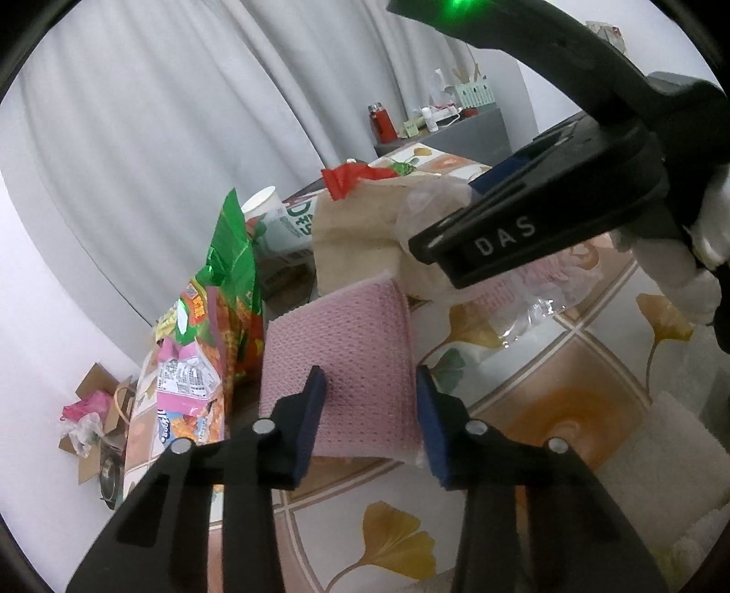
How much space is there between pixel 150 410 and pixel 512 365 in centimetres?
42.4

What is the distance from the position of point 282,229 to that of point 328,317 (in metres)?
0.135

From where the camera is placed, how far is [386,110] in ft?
3.519

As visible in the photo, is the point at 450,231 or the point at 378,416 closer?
the point at 450,231

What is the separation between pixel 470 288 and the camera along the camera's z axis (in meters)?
0.174

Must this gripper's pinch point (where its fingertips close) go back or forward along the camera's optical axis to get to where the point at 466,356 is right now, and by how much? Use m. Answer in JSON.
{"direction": "forward", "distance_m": 0.022}

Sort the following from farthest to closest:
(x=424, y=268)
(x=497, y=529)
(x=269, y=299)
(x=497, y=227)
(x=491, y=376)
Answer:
(x=269, y=299)
(x=424, y=268)
(x=491, y=376)
(x=497, y=227)
(x=497, y=529)

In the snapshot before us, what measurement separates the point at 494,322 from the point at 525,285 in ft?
0.107

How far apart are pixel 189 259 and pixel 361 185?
3.881ft

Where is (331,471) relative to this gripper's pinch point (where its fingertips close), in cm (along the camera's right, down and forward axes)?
(-1.8, 5.8, 0.8)

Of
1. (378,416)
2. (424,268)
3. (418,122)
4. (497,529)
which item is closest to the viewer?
(497,529)

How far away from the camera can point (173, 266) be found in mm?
1055

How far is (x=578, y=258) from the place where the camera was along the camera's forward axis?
0.504ft

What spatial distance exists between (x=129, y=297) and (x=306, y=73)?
1.284 meters

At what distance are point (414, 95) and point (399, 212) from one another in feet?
4.419

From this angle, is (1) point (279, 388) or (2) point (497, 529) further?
(1) point (279, 388)

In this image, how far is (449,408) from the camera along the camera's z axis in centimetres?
8.5

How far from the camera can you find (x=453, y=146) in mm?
935

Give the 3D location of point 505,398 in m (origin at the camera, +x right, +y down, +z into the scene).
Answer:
(0.071, 0.046, 0.124)

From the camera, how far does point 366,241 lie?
200 mm

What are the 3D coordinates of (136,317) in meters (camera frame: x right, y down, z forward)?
(-1.121, 0.049, 1.043)

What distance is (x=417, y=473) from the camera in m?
0.118

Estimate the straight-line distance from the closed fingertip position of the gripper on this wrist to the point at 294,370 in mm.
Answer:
36

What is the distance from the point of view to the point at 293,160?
0.983 m

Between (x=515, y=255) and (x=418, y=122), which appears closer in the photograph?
(x=515, y=255)

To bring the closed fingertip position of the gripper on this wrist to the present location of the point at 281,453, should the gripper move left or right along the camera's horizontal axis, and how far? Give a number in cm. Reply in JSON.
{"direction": "left", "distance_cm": 2.3}

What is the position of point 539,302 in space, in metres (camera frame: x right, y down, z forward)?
(0.108, -0.003, 0.149)
